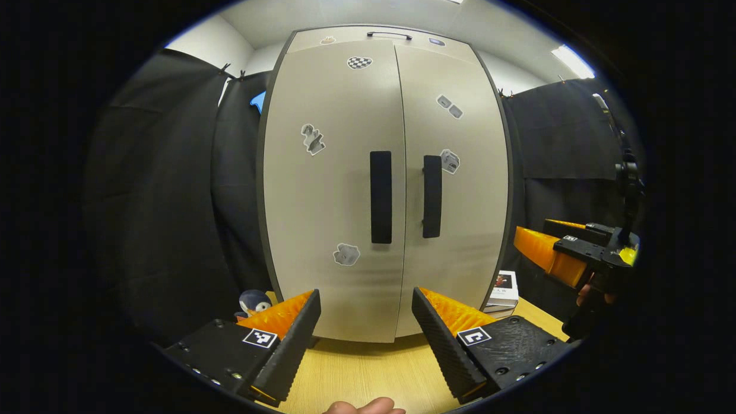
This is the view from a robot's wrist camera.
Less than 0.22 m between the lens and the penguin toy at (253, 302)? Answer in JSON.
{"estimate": false}

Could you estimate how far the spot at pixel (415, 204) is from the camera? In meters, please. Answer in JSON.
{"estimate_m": 0.247}

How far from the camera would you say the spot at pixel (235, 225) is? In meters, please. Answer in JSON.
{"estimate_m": 0.618}

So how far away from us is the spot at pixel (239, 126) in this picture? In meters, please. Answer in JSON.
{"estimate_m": 0.586}

